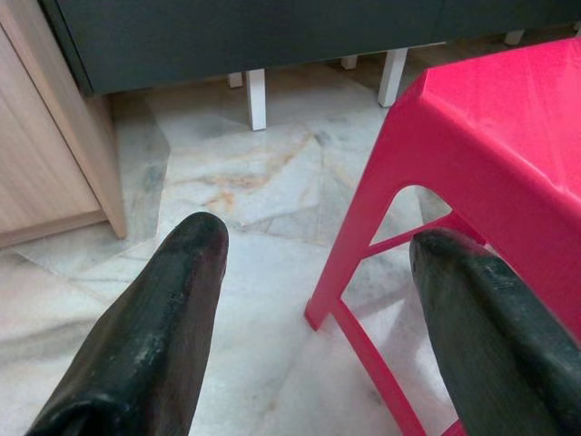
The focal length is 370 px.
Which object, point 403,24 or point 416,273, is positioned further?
point 403,24

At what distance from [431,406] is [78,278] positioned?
0.650 meters

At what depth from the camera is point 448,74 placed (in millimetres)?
317

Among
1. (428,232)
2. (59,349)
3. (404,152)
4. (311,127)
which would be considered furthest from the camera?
(311,127)

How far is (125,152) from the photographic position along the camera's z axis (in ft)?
3.042

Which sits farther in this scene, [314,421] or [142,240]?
[142,240]

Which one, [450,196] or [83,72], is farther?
[83,72]

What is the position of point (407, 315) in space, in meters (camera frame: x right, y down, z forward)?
(0.212, 0.173, 0.661)

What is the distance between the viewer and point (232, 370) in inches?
23.24

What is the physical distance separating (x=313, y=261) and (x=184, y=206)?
0.313 m

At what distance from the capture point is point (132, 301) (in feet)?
0.207

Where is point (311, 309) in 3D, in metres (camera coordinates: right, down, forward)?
(0.038, 0.151, 0.621)

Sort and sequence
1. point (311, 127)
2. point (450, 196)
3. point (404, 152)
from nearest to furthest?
1. point (450, 196)
2. point (404, 152)
3. point (311, 127)

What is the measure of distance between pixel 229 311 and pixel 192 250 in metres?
0.606

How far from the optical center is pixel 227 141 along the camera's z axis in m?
0.974

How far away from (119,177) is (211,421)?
0.568 m

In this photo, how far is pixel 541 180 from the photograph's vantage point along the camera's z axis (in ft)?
0.738

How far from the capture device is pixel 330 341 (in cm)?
62.5

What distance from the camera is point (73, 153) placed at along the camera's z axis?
576 millimetres

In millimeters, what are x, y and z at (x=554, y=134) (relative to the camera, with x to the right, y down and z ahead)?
(189, -61, 259)

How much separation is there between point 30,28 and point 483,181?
58.0 cm

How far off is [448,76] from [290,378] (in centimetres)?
48.2

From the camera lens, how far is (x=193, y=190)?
2.789ft
